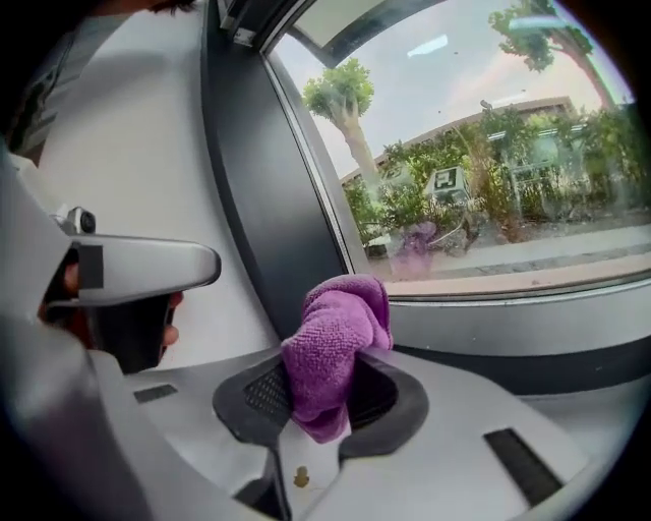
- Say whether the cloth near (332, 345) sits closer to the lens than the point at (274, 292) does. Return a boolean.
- True
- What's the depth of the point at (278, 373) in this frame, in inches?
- 2.8 inches.
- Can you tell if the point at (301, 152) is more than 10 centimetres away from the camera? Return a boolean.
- True
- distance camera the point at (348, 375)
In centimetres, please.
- 7.4 centimetres.
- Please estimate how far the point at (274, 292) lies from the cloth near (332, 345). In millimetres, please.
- 87 millimetres.
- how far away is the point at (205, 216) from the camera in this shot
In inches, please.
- 5.5 inches.
